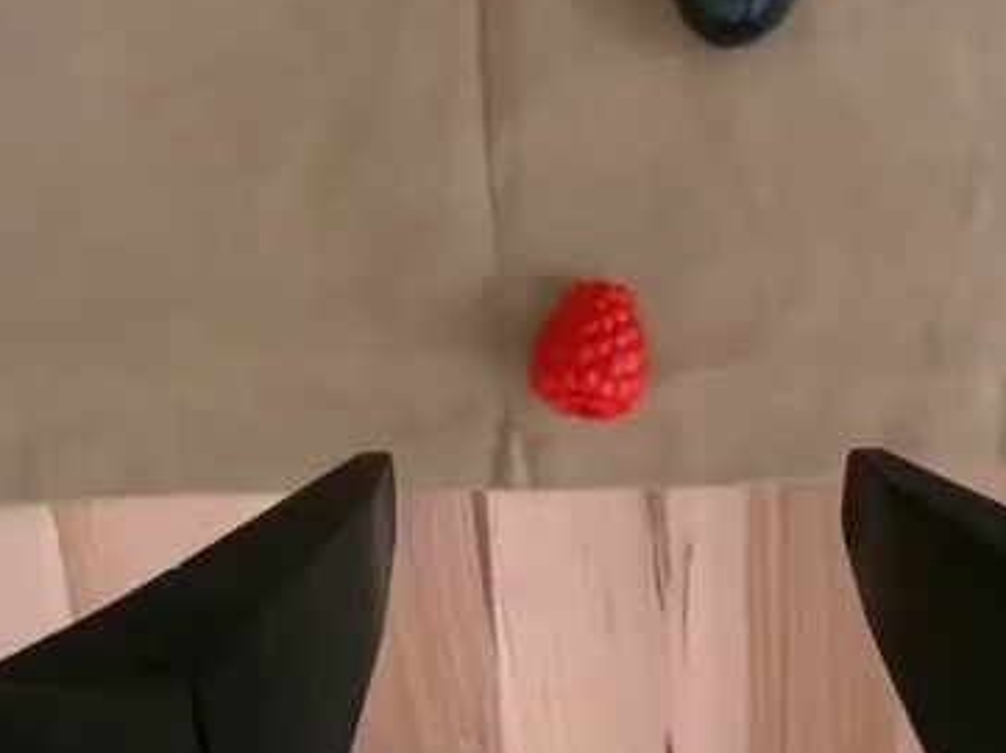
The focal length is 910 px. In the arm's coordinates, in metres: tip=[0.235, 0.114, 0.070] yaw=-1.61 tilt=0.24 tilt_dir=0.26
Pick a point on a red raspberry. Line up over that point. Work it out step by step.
Red raspberry: pixel (589, 352)
Going straight down, the gripper lands at: (624, 386)
Error right in the image ≈ -0.006 m
Error up in the image ≈ 0.006 m
Image right, in the arm's axes = (cos(yaw), sin(yaw)) = (cos(-1.61), sin(-1.61)) = (-0.039, -0.999)
Image up, in the arm's axes = (-sin(yaw), cos(yaw)) = (0.999, -0.039)
Move = error right × image right + error up × image up = -0.006 × (-0.039, -0.999) + 0.006 × (0.999, -0.039) = (0.006, 0.006) m
New position = tip + move = (0.235, 0.114) + (0.006, 0.006) = (0.241, 0.120) m
Distance to move = √(0.006² + 0.006²) = 0.008 m
Already lined up (within 0.02 m)? 0.008 < 0.02, so yes
